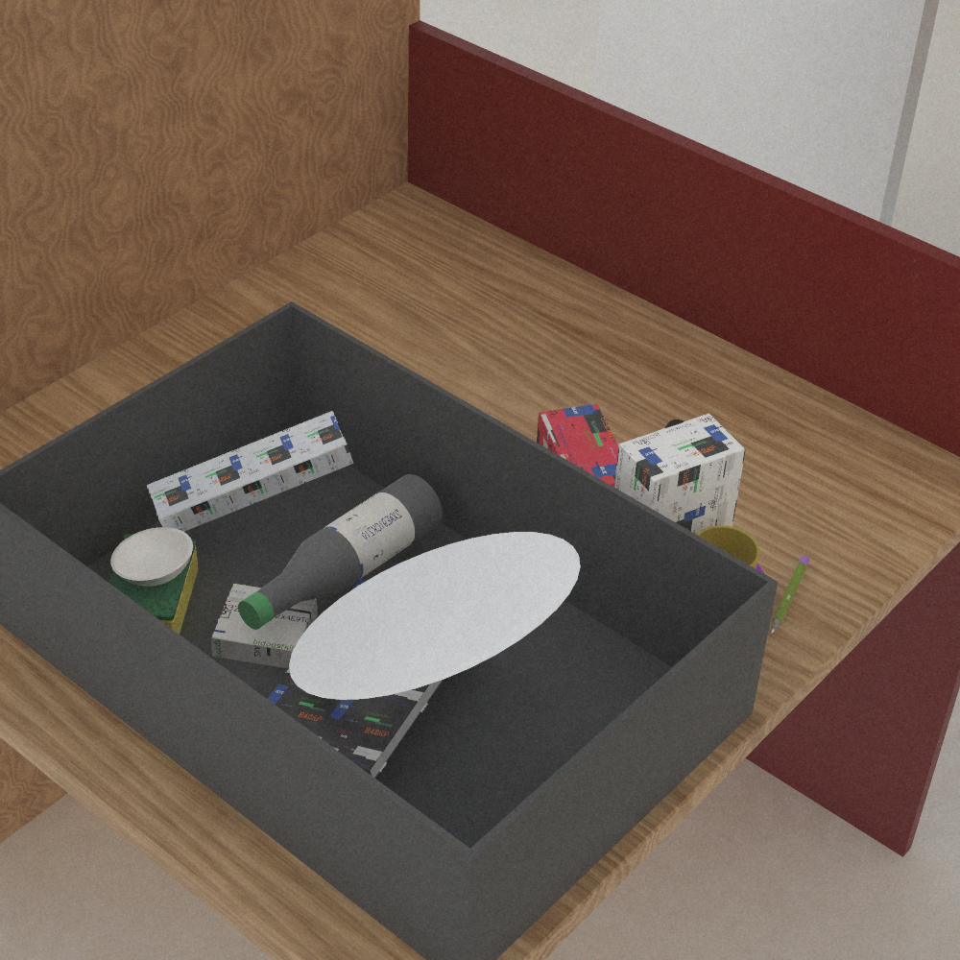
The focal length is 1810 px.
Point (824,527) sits 1.87m from the camera.
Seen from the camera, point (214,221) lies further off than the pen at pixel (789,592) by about 0.31m.
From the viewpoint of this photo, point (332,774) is 1.41m away.
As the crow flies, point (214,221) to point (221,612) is 0.56m.
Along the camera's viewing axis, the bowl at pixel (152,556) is 1.74m out.
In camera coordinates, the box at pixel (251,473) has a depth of 1.74m.
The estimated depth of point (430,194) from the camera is 2.33m.
